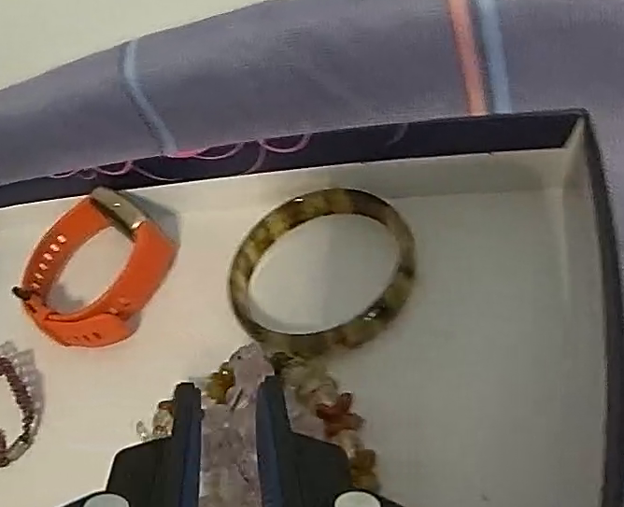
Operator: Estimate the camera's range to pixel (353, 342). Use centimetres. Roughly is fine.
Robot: It's roughly 16 centimetres from the lens.
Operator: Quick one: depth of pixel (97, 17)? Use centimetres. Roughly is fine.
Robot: That's 27 centimetres.
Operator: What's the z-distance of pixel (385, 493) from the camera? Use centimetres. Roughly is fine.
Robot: Roughly 14 centimetres from the viewpoint.
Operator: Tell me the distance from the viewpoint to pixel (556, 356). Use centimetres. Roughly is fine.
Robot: 14 centimetres or so.
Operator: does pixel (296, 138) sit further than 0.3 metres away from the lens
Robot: Nope
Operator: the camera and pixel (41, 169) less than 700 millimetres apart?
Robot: Yep
